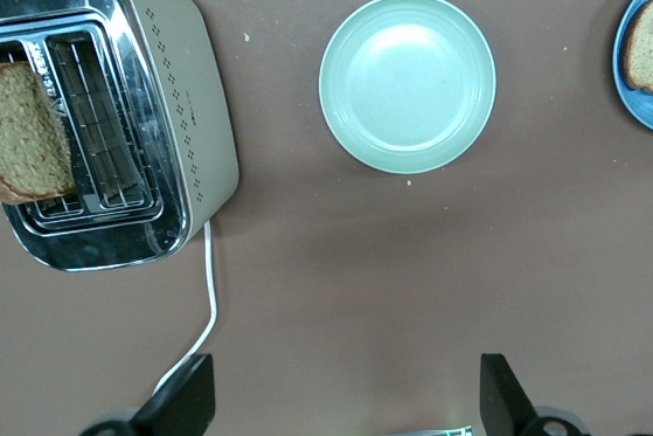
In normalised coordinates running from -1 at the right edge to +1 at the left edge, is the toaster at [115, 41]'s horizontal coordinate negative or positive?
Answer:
positive
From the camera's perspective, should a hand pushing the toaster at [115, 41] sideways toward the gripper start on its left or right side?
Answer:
left
